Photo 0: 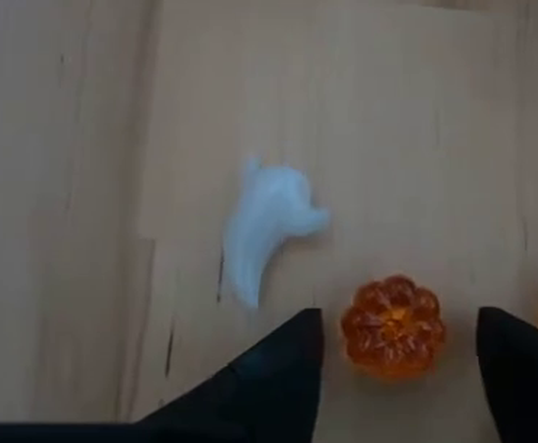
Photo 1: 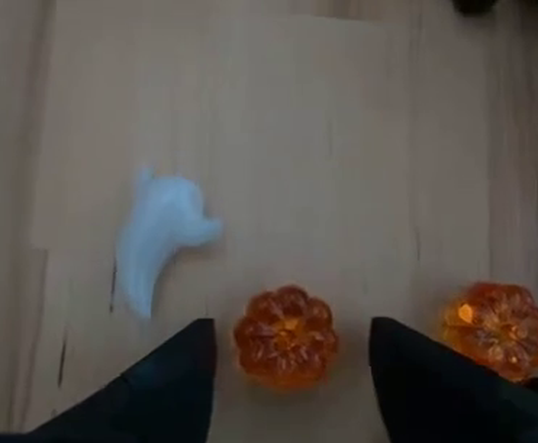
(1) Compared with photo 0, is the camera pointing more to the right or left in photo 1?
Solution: right
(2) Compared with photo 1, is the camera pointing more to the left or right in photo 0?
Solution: left
